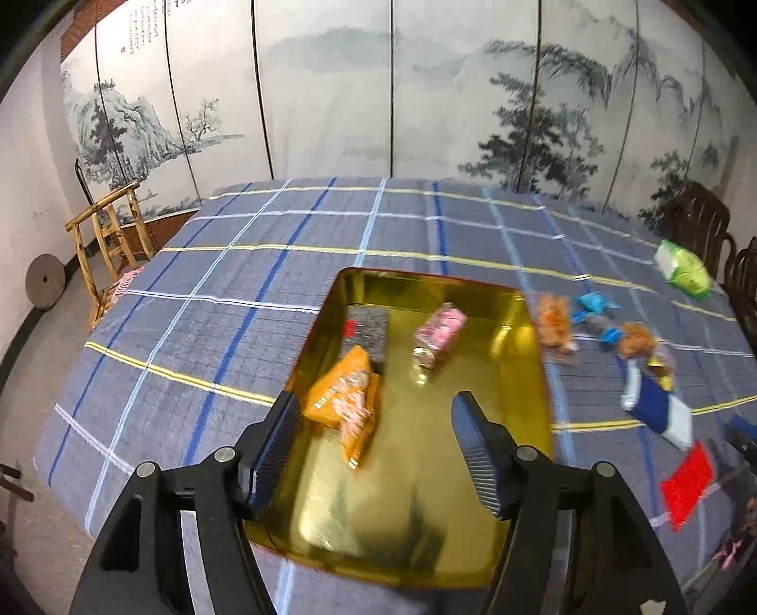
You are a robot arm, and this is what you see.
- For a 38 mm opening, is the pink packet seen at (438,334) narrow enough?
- yes
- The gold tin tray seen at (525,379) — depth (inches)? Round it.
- 8 in
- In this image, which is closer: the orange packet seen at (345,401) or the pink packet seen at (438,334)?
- the orange packet
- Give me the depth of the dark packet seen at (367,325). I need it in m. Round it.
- 0.24 m
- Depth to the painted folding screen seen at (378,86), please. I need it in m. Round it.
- 0.76 m
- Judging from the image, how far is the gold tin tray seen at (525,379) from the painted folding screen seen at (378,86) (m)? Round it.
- 1.02 m
